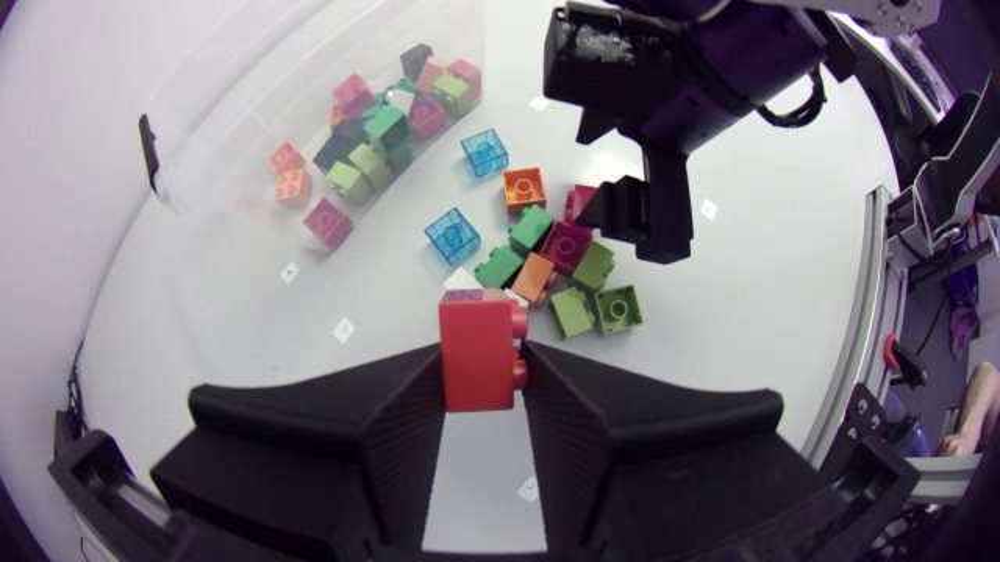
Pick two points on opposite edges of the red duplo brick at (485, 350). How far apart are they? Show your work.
Physical span ≈ 2.1 cm
Opposite edges: (441, 350), (516, 350)
Span in pixels = 516 − 441 = 75 px
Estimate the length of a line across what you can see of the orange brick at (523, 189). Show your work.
Physical span ≈ 3.2 cm
Opposite edges: (505, 193), (543, 185)
Span in pixels = √((543 − 505)² + (193 − 185)²) = 39 px
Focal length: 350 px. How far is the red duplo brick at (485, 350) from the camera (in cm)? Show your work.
Distance from the camera = focal length × physical span / span in pixels = 350 × 2.1 / 75 = 9.8 cm
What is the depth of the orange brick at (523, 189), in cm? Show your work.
Distance from the camera = focal length × physical span / span in pixels = 350 × 3.2 / 39 = 28.7 cm
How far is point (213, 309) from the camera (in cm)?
29.8
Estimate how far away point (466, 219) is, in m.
0.272
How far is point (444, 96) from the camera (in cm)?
28.4
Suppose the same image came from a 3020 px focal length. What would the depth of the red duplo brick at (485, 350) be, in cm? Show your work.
Distance from the camera = focal length × physical span / span in pixels = 3020 × 2.1 / 75 = 84.6 cm
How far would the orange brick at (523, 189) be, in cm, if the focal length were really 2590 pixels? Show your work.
Distance from the camera = focal length × physical span / span in pixels = 2590 × 3.2 / 39 = 212.5 cm
